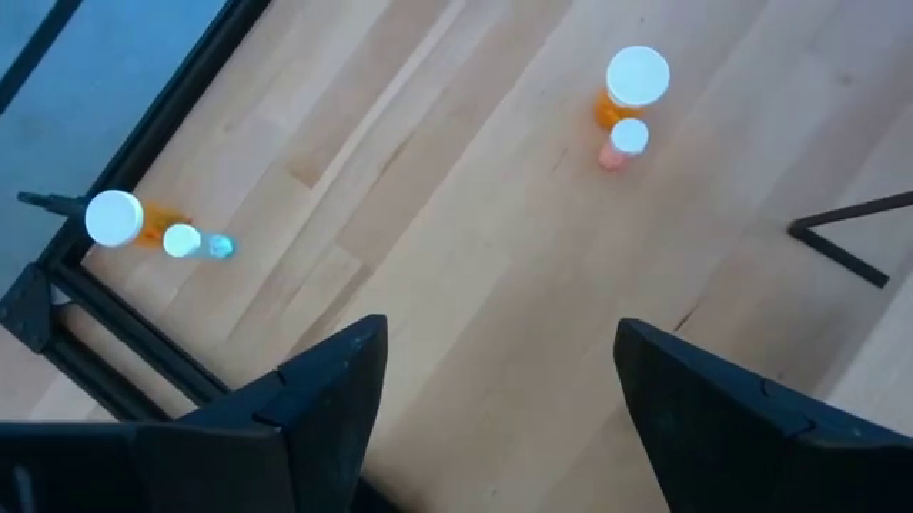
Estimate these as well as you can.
the white cap seen at (116, 207) sideways correction	0.294 m left.
the white cap seen at (116, 207) offset from the gripper tips along pointing direction	0.270 m.
